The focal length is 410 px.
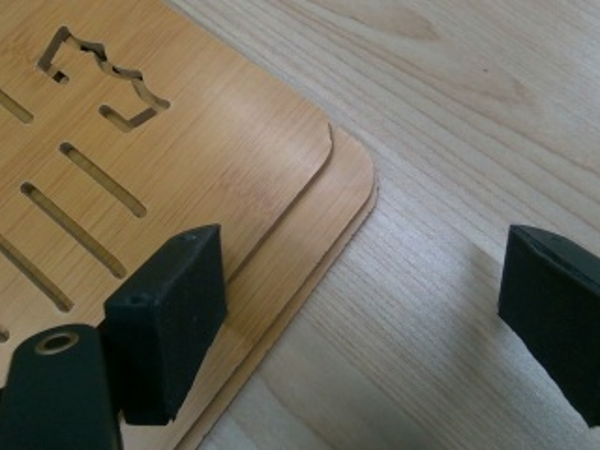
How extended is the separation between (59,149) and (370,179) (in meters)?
0.092

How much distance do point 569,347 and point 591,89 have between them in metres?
0.090

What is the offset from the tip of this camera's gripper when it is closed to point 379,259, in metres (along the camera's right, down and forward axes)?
(0.005, 0.003, 0.001)

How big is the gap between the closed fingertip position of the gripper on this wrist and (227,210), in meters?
0.038

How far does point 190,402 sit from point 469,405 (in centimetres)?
7.0

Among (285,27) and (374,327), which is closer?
(374,327)

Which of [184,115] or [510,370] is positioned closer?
[510,370]

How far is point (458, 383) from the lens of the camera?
0.334ft

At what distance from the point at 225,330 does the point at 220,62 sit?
0.261ft

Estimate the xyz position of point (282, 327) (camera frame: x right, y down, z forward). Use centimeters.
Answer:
(-0.4, 2.7, 10.8)

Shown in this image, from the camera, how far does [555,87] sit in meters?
0.118

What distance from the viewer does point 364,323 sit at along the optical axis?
0.109 m

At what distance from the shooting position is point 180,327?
71 millimetres

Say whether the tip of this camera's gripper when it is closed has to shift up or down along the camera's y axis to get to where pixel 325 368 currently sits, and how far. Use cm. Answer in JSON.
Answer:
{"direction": "down", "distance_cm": 3.1}

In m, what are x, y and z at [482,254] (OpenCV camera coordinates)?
(0.051, 0.008, 0.109)

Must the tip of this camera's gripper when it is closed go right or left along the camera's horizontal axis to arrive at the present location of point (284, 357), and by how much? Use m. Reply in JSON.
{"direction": "left", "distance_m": 0.021}

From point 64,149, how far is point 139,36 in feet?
0.138

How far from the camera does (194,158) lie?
11.9 cm

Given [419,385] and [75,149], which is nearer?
[419,385]

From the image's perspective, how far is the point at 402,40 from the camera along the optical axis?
0.129 metres

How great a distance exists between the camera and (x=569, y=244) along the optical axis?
75 mm

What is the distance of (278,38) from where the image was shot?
0.134 metres

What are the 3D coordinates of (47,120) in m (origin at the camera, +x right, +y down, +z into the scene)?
(-0.075, -0.031, 0.127)

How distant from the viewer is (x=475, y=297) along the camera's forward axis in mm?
106

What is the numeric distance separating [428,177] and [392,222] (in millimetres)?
17
